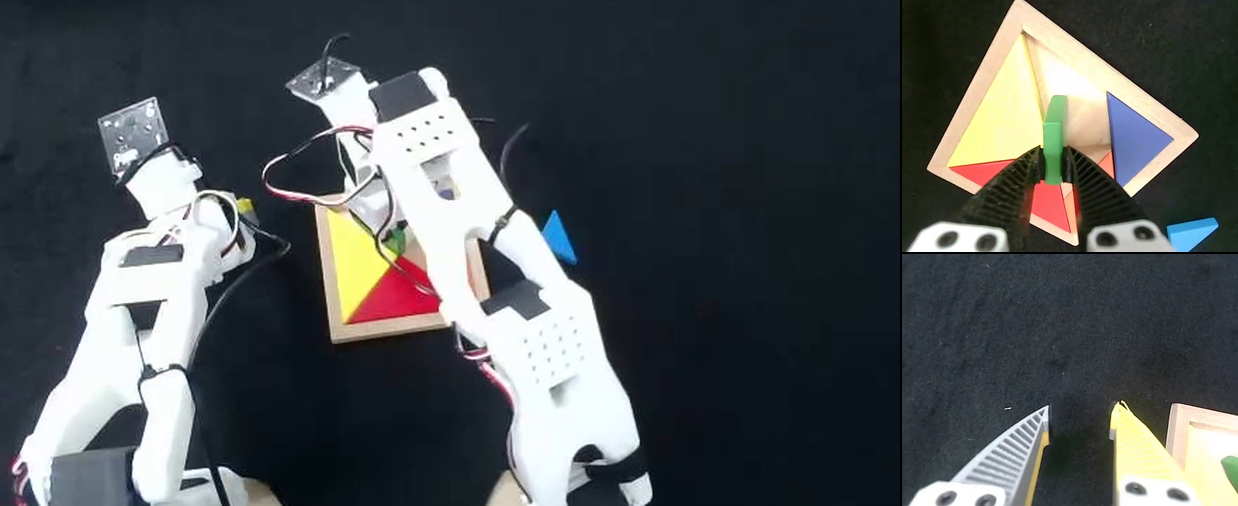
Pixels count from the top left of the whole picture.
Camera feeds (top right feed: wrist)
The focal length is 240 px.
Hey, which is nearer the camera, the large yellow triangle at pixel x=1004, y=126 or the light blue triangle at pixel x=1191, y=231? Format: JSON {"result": "large yellow triangle"}
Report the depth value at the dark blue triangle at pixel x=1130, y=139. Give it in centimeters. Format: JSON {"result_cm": 14.8}
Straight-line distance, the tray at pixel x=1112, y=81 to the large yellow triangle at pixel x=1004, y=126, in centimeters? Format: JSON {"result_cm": 7.0}
